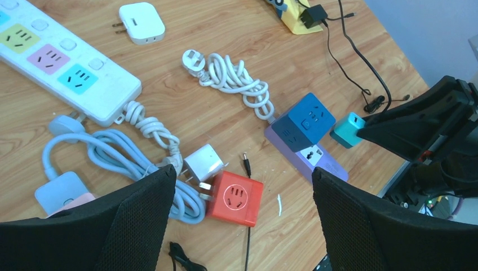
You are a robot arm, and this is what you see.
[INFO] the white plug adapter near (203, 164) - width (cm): 5
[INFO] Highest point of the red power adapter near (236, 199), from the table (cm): 6
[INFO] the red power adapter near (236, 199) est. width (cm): 6
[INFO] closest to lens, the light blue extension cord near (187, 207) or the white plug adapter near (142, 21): light blue extension cord
